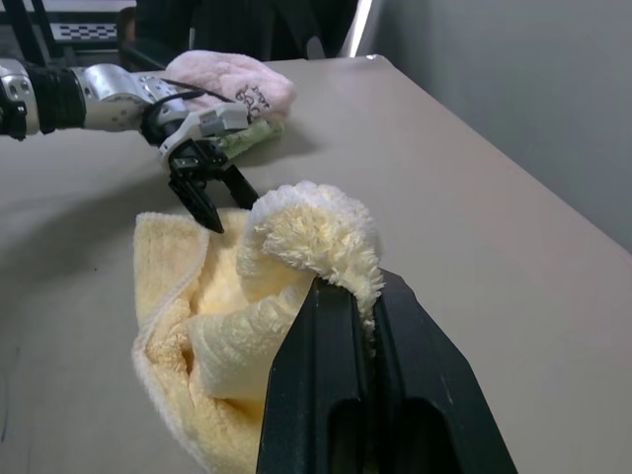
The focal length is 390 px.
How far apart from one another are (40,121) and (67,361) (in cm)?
21.8

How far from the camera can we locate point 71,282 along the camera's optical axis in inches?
14.49

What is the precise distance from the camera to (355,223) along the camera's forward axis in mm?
87

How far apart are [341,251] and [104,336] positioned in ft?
1.069

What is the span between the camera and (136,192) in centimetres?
45.6

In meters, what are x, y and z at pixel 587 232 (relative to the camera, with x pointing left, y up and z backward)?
(-0.400, 0.009, -0.556)

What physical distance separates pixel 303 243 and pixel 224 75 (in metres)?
0.487

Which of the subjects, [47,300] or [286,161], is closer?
[47,300]

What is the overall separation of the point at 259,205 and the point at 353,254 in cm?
3.8

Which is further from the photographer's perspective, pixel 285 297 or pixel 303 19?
pixel 303 19

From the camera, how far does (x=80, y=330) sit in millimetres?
339

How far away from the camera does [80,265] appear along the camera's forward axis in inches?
15.02

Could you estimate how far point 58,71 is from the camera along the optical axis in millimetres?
362

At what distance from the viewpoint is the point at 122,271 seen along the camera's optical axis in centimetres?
38.3

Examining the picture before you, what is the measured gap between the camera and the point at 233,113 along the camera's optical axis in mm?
408

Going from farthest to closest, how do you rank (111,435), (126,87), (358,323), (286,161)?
(286,161) > (126,87) > (111,435) > (358,323)

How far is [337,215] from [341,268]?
15 millimetres

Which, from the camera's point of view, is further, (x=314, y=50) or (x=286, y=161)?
(x=314, y=50)

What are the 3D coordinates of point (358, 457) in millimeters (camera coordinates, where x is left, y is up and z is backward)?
(-8, -35, -63)

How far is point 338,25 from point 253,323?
3.260 ft

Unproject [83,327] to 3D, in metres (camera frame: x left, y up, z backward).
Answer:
(0.200, -0.078, -0.340)

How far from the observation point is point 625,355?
0.413 metres

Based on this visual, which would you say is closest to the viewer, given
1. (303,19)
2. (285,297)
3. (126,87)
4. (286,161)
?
(285,297)
